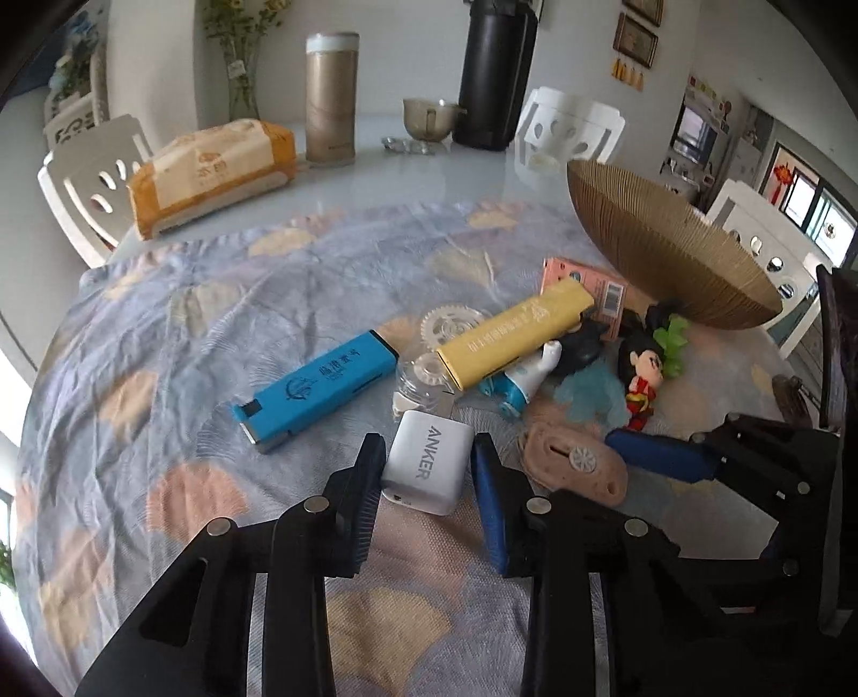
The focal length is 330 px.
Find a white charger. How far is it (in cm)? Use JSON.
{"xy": [427, 461], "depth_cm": 10.6}
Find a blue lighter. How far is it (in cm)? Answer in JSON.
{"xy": [317, 389], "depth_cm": 13.9}
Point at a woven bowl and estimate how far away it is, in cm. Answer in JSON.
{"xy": [671, 252], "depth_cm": 16.4}
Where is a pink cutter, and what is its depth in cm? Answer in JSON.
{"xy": [577, 464], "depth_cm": 12.9}
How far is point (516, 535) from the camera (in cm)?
6.9
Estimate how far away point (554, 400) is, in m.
0.160
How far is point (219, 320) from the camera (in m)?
0.173
